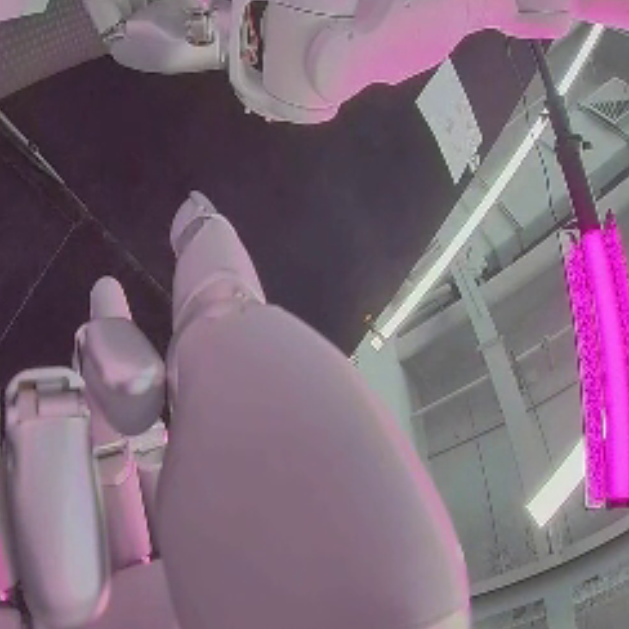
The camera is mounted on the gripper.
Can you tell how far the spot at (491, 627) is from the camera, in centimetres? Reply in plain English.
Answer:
The spot at (491, 627) lies at roughly 163.8 cm from the camera.
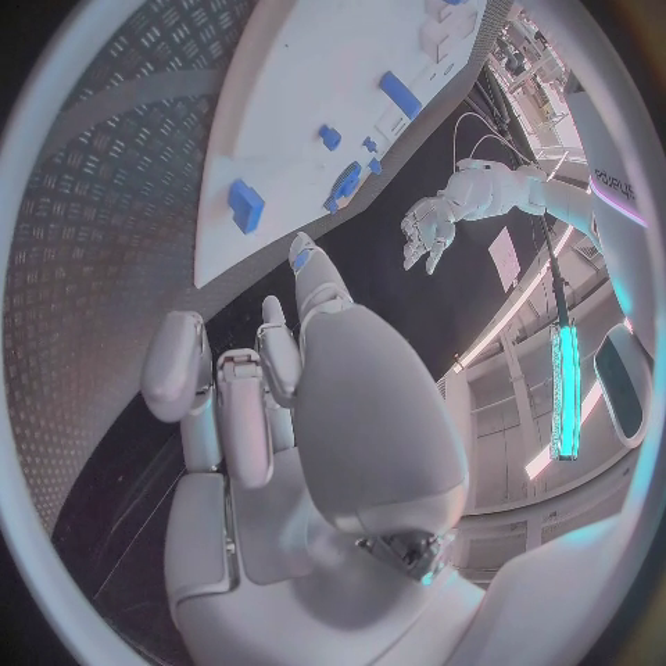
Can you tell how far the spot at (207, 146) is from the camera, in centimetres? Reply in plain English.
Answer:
The spot at (207, 146) lies at roughly 6.5 cm from the camera.
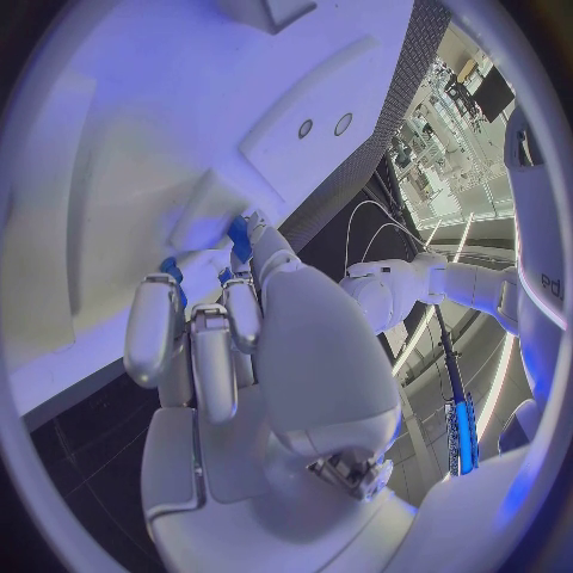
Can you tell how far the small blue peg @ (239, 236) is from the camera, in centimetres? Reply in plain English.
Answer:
The small blue peg @ (239, 236) lies at roughly 12.4 cm from the camera.
